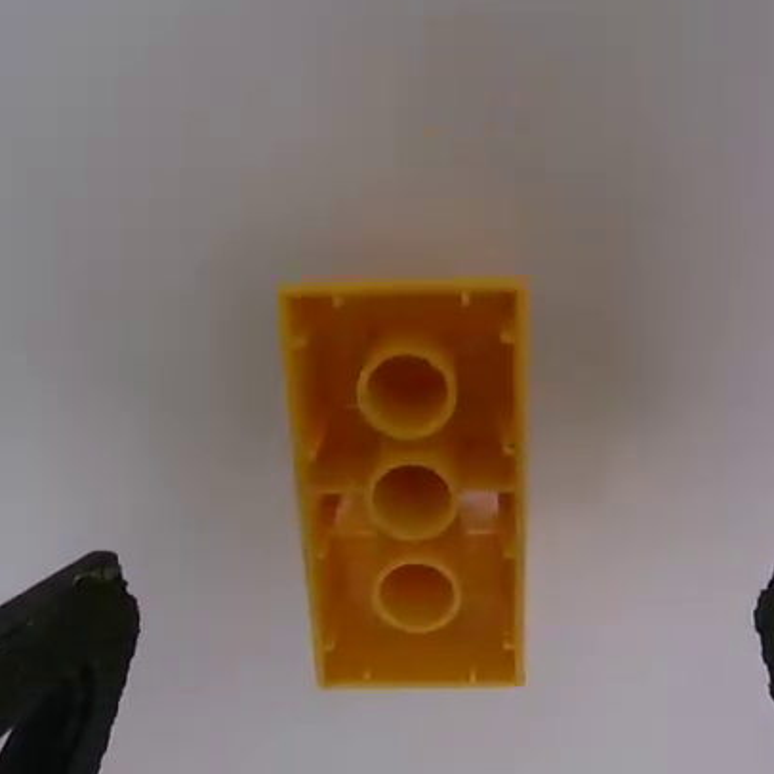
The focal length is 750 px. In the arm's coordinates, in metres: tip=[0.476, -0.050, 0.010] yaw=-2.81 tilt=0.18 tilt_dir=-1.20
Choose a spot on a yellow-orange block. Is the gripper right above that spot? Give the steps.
Yellow-orange block: pixel (405, 368)
Going straight down, the gripper lands at: (443, 556)
Gap right in the image: about -0.006 m
Gap up in the image: about 0.026 m
Image right, in the arm's axes = (cos(yaw), sin(yaw)) = (cos(-2.81), sin(-2.81)) = (-0.946, -0.326)
Image up, in the arm's axes = (-sin(yaw), cos(yaw)) = (0.326, -0.946)
Move = gap right * image right + gap up * image up = -0.006 * (-0.946, -0.326) + 0.026 * (0.326, -0.946) = (0.014, -0.023) m
Target = tip + move = (0.476, -0.050) + (0.014, -0.023) = (0.490, -0.073) m
Length of the move = sqrt(0.014^2 + (-0.023)^2) = 0.027 m
Lined up (within 0.02 m)? 0.027 >= 0.02, so no
